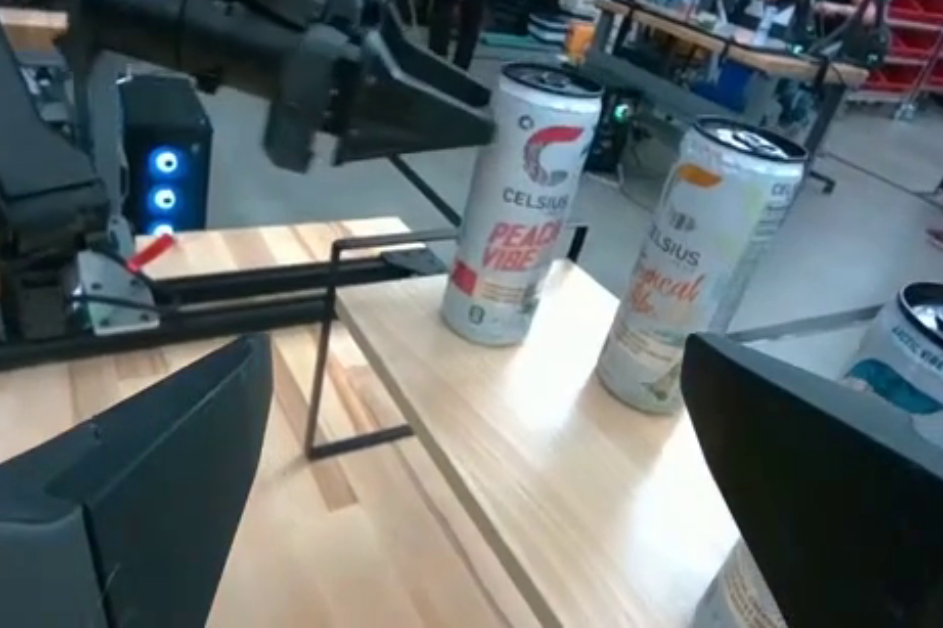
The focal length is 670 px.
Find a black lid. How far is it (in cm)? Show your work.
Pixel: (553, 78)
Endpoints: (502, 69), (602, 89)
Apparent span = sqrt((602 - 502)^2 + (89 - 69)^2) = 102 px
Real span: about 5.6 cm
Distance = focal length * real span / apparent span = 670 * 5.6 / 102 = 36.8 cm
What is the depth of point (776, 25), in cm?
309.7
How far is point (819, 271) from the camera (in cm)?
300.3
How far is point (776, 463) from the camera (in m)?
0.084
